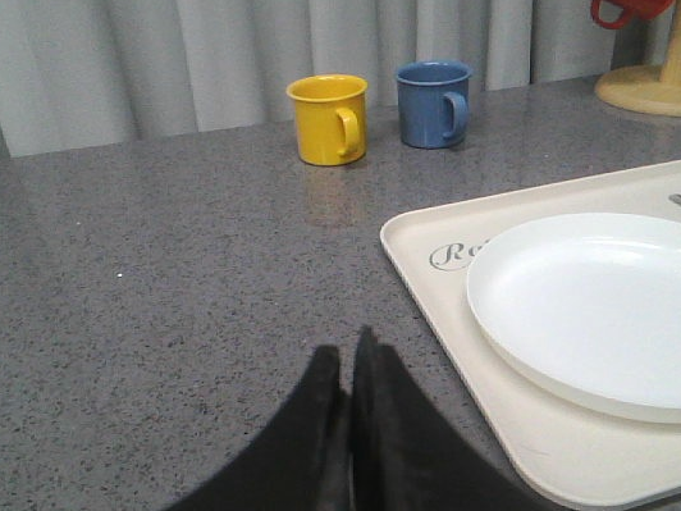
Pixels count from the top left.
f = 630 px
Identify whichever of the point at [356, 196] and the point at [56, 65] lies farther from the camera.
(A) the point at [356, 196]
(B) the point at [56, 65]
B
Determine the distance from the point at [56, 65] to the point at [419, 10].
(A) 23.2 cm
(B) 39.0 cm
B
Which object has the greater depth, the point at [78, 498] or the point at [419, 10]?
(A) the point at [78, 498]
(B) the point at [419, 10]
B
